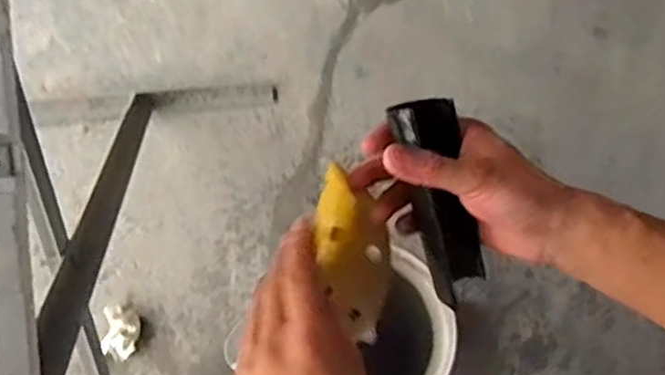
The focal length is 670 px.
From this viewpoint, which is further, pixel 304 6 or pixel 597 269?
pixel 304 6

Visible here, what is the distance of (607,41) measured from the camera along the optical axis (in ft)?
5.15

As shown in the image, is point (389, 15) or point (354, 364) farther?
point (389, 15)

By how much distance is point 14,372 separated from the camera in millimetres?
415

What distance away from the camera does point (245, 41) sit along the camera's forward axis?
1.55 metres

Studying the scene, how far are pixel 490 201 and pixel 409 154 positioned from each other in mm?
57

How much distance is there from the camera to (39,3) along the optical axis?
1.60m

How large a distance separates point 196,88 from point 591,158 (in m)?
0.92

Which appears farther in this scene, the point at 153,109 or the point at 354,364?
the point at 153,109

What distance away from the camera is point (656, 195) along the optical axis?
155.9 cm

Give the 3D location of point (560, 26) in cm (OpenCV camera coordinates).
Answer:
(54.5, -38.6, 157.0)

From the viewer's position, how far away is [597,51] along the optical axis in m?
1.56

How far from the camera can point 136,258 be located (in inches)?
57.53

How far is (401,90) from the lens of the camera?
5.066 ft

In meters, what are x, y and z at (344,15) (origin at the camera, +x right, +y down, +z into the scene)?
(0.028, -0.403, 1.554)

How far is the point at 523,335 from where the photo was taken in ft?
4.56

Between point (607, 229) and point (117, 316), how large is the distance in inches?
46.95

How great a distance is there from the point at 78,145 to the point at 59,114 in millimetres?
83

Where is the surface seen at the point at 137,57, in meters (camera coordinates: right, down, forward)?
(-0.449, -0.299, 1.554)

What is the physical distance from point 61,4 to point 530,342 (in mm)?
1311

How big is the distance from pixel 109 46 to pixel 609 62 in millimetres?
1172
